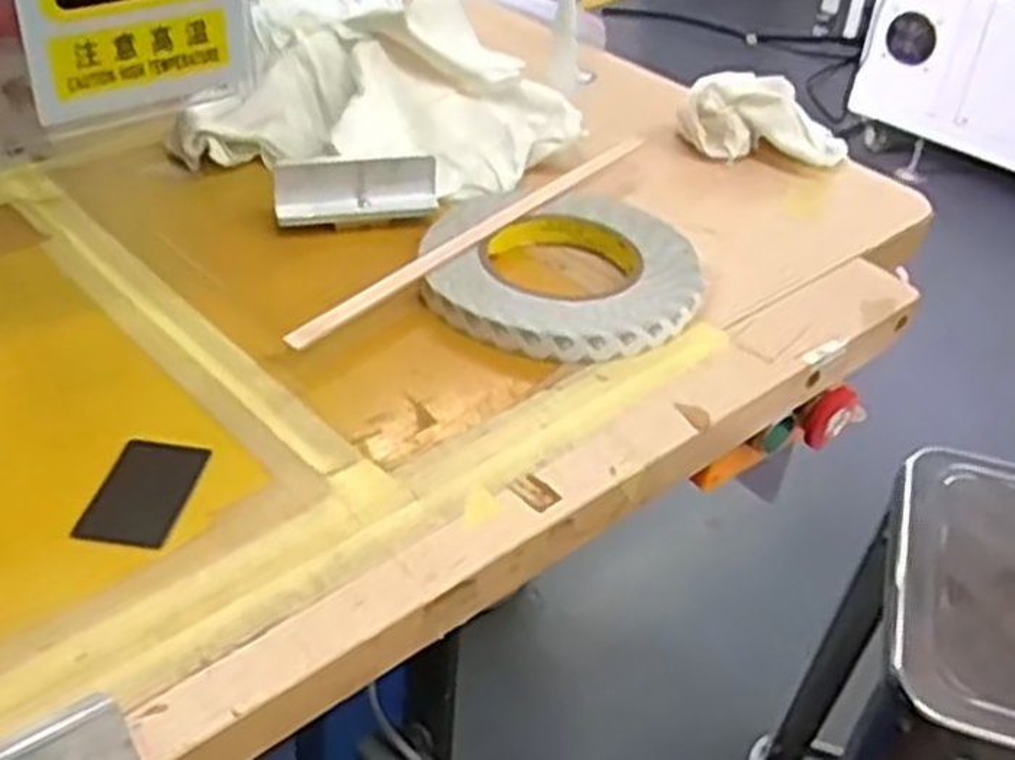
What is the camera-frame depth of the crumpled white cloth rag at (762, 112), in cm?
68.5
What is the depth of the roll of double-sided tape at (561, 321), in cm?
55.7
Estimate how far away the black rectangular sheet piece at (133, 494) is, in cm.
41.6
